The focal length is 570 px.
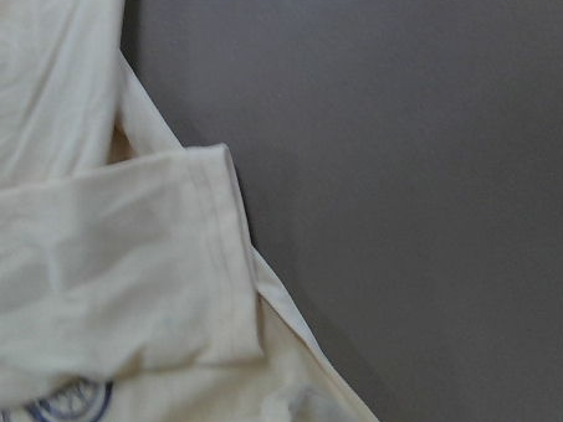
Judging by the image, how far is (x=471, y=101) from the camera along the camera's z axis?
26.7 cm

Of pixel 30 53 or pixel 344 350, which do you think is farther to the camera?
pixel 30 53

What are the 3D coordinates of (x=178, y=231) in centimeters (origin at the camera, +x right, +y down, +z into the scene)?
(-5.1, 1.0, 28.2)

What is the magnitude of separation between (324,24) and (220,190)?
0.096 meters

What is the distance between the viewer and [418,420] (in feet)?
0.879

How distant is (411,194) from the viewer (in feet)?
0.886

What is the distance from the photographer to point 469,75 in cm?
26.8

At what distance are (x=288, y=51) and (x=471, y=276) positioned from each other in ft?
0.443

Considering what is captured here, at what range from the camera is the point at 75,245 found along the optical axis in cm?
28.8

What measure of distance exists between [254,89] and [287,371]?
0.447 feet

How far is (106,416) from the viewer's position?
28.5 cm

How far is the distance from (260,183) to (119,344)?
0.349ft

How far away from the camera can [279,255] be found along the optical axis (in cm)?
27.8

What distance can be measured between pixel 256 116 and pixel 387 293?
0.343 feet

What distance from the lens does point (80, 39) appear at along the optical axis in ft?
0.948

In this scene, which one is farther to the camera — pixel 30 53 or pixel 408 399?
pixel 30 53

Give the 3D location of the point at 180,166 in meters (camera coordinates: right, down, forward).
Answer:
(-0.050, -0.022, 0.281)

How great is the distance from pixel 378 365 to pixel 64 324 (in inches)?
6.13

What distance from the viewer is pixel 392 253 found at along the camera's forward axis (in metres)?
0.271

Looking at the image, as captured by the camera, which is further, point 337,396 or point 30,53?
point 30,53

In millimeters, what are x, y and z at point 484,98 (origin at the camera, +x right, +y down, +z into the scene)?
(92, -51, 267)
